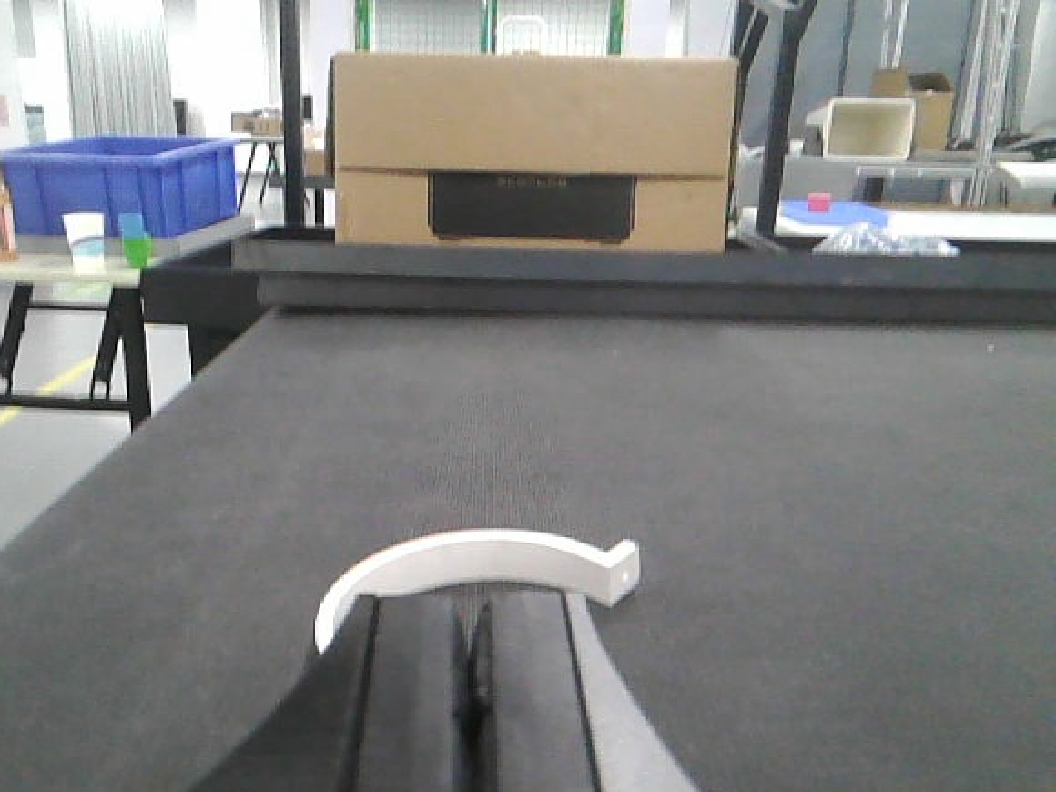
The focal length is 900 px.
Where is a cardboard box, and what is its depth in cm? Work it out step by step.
Pixel: (463, 150)
Endpoints: (531, 244), (534, 57)
Span in pixels = sqrt((534 - 531)^2 + (244 - 57)^2) = 187 px
Physical span ≈ 21.0 cm
Distance from the camera = focal length * physical span / span in pixels = 900 * 21.0 / 187 = 101.1 cm
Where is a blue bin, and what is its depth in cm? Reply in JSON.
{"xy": [175, 181], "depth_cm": 166.3}
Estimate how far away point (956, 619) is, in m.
0.449
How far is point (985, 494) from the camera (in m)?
0.597
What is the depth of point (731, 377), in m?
0.841
